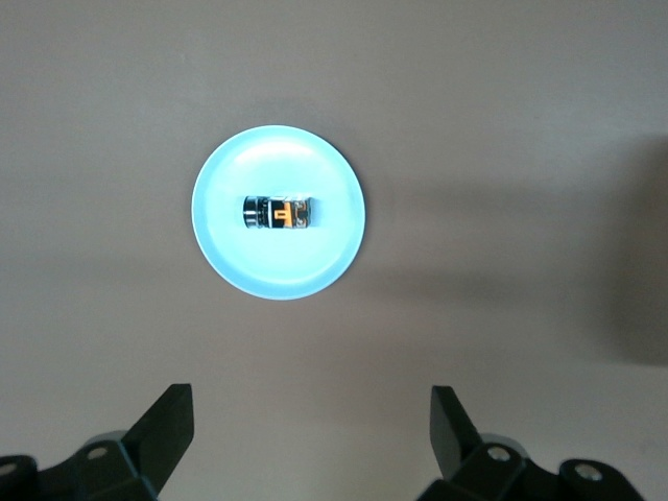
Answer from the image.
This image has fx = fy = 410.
Q: What is the depth gap between the gripper fingertips and the switch at (x=279, y=214), along the approach direction only?
A: Approximately 25.5cm.
Q: need to line the fingers up with the switch at (x=279, y=214), which way, left or right?
A: Hmm, left.
Q: Looking through the wrist camera, do I go up or down to face the switch at (x=279, y=214) head-on?
A: Up, as the camera sees it.
